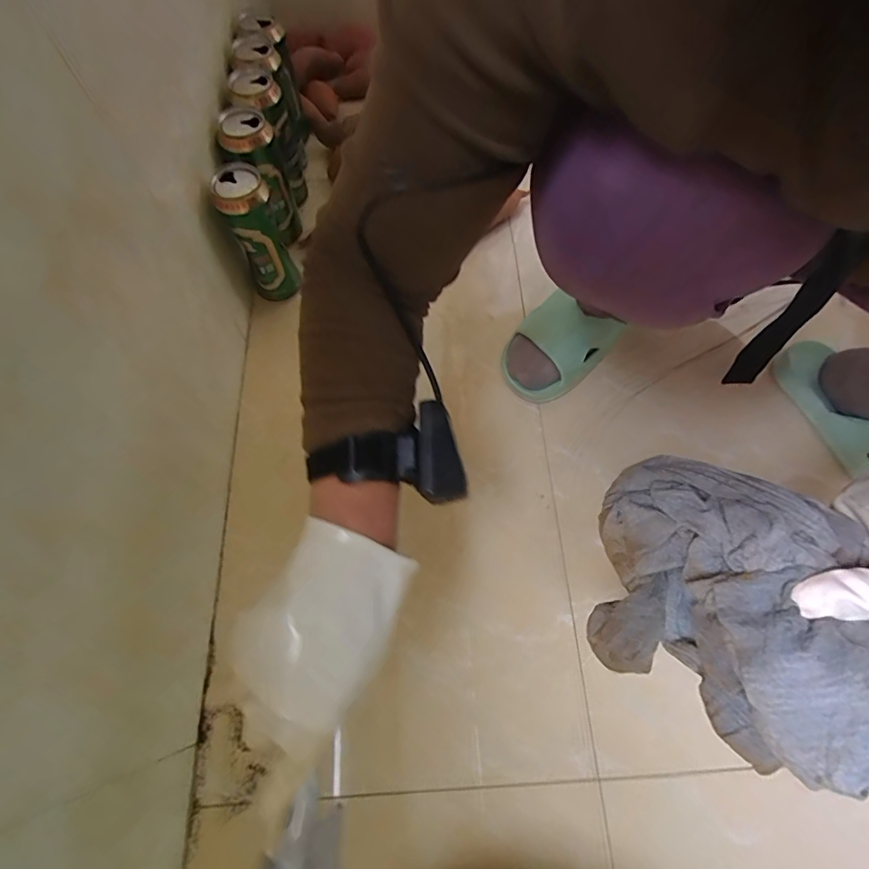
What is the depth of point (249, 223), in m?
0.552
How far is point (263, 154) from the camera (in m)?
0.583
